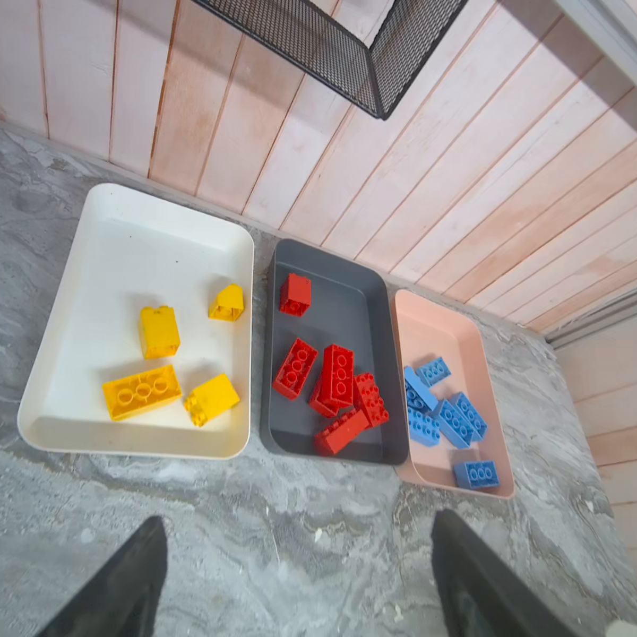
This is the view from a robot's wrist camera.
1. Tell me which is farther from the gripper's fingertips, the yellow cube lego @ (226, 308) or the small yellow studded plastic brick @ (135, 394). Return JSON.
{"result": "yellow cube lego"}
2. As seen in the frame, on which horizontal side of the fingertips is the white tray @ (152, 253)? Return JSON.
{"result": "left"}
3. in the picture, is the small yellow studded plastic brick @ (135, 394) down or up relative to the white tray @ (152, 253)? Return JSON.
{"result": "down"}
